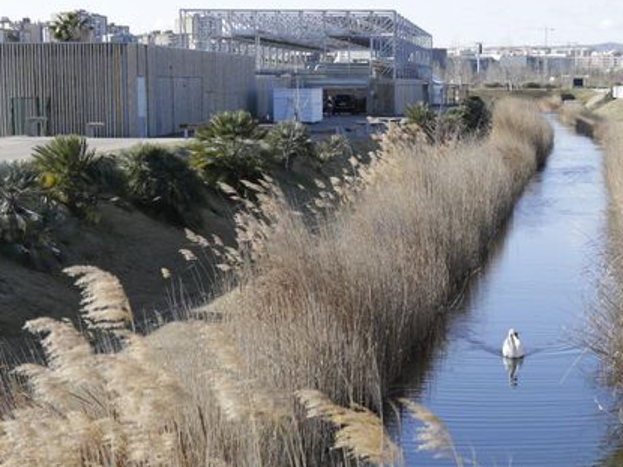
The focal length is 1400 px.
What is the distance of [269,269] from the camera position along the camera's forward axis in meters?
14.0

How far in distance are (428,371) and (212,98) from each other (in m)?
33.6

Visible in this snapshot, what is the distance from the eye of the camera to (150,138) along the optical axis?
1571 inches

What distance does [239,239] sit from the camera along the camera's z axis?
45.6 feet

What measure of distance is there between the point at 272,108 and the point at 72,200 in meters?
33.4

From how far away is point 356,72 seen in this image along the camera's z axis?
72212 mm

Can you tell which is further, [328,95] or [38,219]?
[328,95]

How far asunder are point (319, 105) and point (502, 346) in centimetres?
4064

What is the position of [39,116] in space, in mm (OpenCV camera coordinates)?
(-7449, -3263, 40392)

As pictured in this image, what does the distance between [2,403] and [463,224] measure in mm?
15069

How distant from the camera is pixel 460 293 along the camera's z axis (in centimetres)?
2141

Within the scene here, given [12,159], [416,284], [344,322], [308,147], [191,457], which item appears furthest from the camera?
[308,147]

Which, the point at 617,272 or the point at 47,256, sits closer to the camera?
the point at 617,272

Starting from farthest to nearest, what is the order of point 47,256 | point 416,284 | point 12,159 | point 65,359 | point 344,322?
point 12,159
point 47,256
point 416,284
point 344,322
point 65,359

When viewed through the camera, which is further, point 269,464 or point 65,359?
point 269,464

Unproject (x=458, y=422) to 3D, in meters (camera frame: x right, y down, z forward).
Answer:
(1.43, 1.85, 13.62)

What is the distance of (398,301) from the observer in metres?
15.6

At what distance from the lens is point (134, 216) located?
25050 millimetres

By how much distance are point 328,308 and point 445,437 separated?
7.85 m

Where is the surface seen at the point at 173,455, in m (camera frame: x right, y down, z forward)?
(-0.59, 0.97, 6.27)

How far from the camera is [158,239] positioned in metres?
24.7

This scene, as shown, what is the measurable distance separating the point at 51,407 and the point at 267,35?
7016cm

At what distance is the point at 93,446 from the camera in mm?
7034
